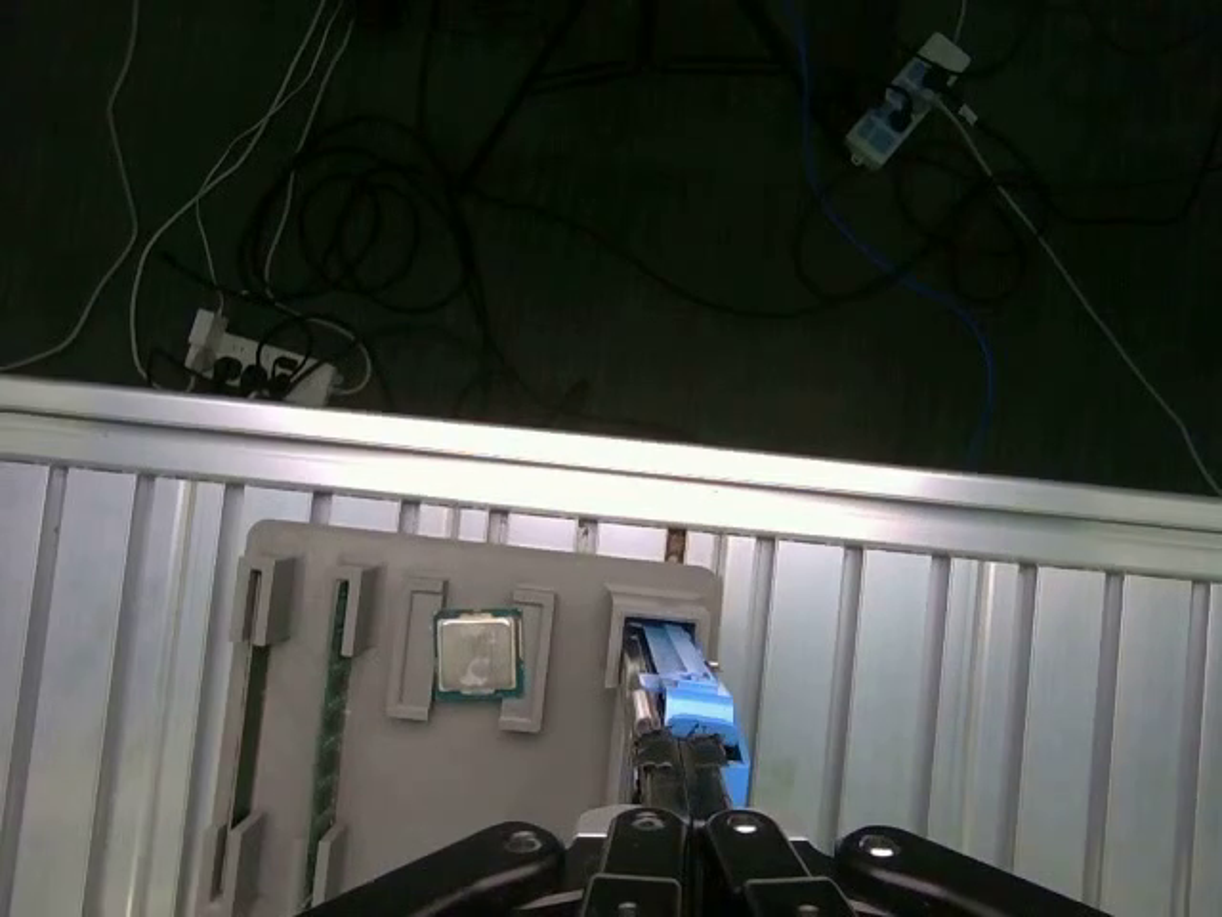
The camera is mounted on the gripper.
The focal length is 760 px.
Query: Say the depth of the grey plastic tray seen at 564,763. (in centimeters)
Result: Approx. 32.3 centimeters.
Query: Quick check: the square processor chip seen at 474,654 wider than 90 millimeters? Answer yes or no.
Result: No.
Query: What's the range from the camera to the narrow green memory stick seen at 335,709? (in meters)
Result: Approx. 0.310 meters.
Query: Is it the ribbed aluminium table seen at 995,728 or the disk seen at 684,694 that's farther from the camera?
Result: The ribbed aluminium table.
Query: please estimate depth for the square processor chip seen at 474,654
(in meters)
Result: Approx. 0.313 meters.
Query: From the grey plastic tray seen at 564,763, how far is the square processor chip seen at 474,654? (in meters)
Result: Approx. 0.062 meters.
